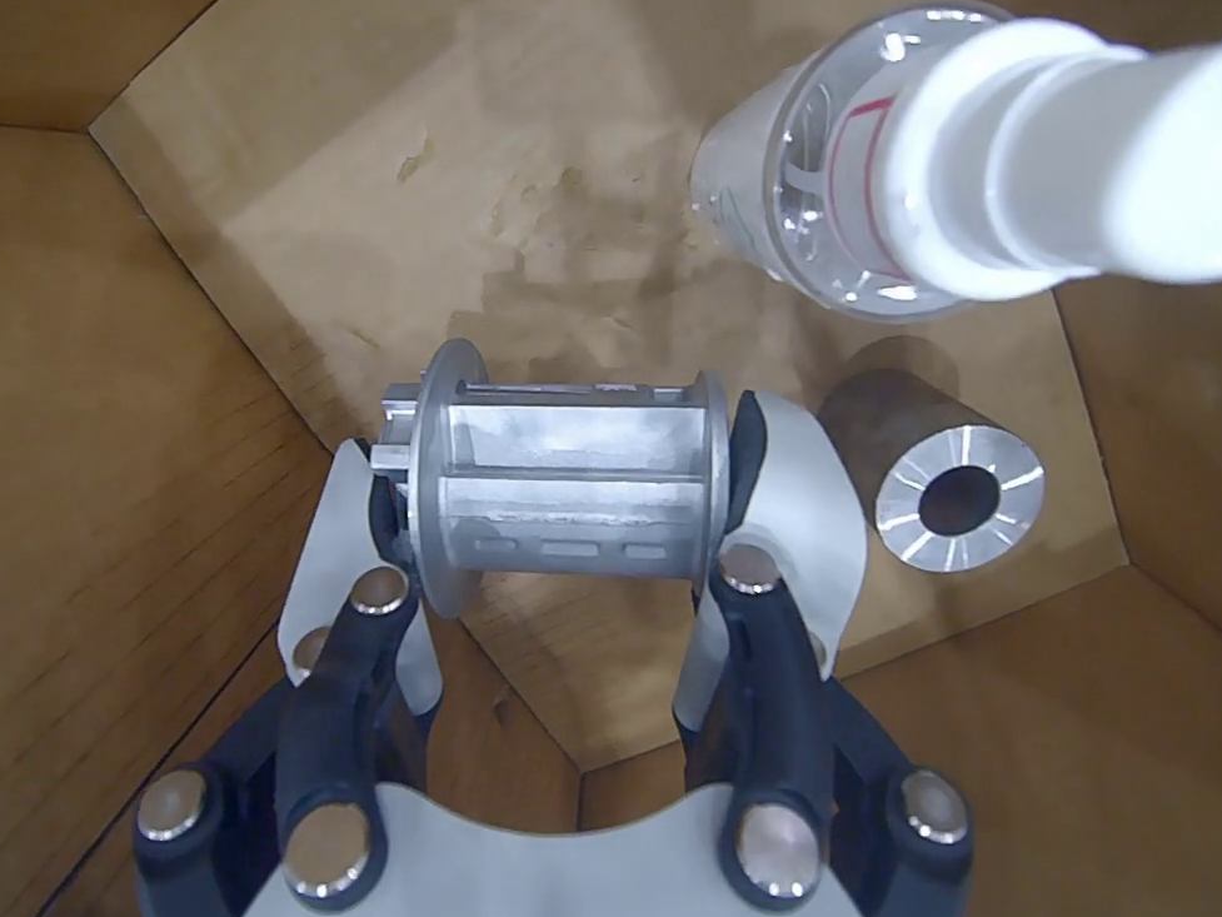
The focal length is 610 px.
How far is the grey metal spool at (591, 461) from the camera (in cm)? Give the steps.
Real size ≈ 5.3 cm
Opposite edges: (404, 485), (726, 444)
Size in the image = √((726 - 404)² + (485 - 444)²) = 325 px
Distance = focal length · real size / size in the image = 610 · 5.3 / 325 = 9.9 cm
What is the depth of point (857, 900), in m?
0.064
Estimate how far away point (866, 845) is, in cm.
6.7
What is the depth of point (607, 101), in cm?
16.1
